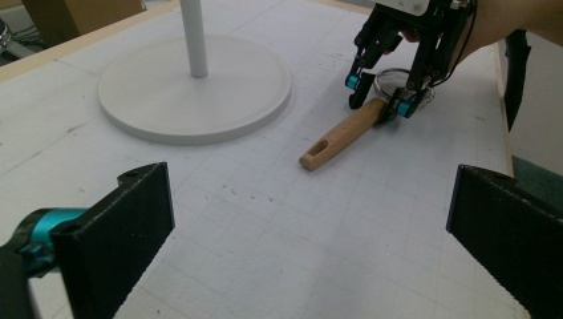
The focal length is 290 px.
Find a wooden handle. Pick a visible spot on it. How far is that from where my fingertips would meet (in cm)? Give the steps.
Where the fingertips would meet: at (306, 178), depth ≈ 11.4 cm
Wooden handle: at (348, 129), depth ≈ 27.0 cm
Forward = object depth - fingertip depth = 27.0 - 11.4 = 15.6 cm
Right of the fingertips ≈ 5.3 cm
Down from the fingertips ≈ -3.6 cm
Straight-line distance = √(forward² + right² + down²) = √(15.6² + 5.3² + (-3.6)²) = 16.9 cm
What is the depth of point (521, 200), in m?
0.070
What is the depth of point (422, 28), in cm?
25.2
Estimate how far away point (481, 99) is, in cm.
36.1
